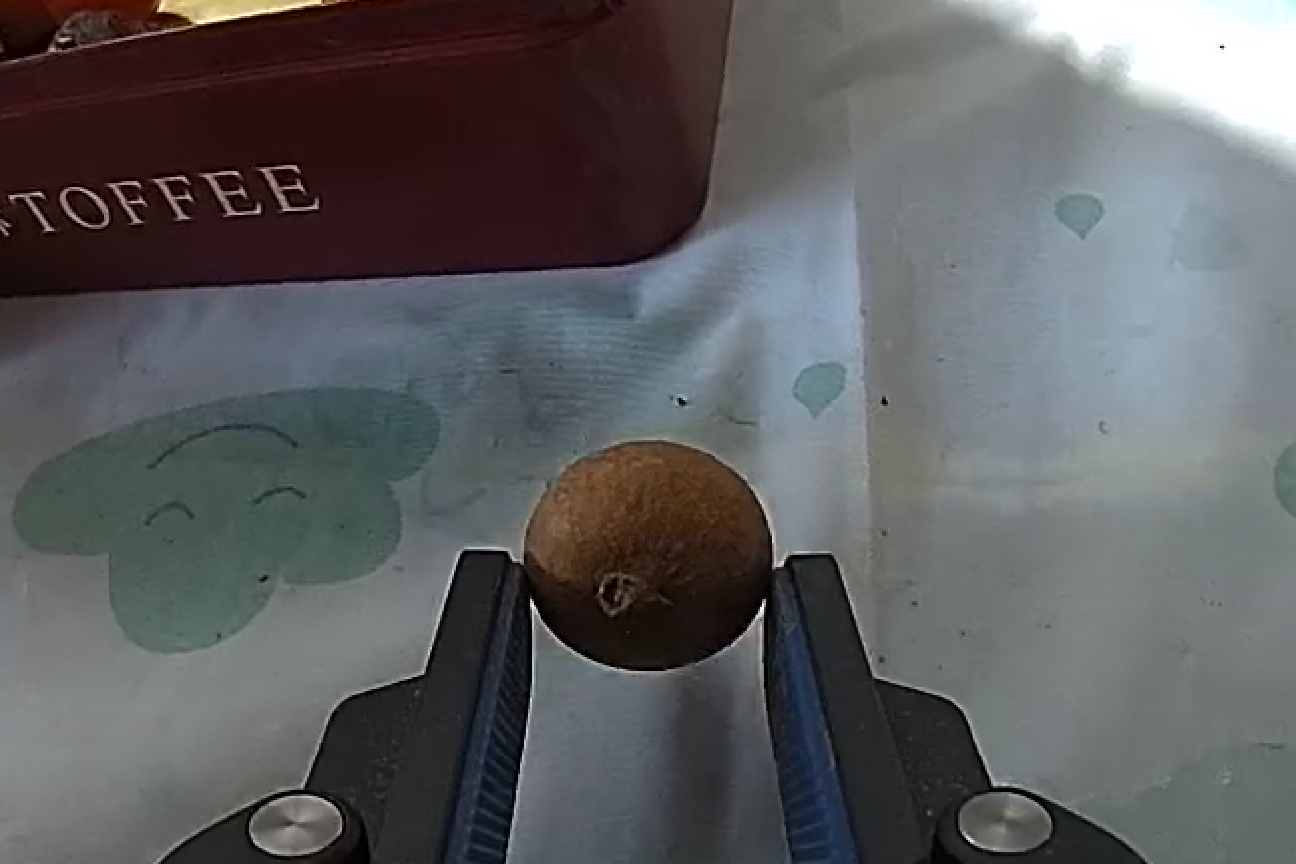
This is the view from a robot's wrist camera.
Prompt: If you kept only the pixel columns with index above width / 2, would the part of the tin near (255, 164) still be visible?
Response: no

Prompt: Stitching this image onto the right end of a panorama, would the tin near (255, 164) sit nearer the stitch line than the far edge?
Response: yes

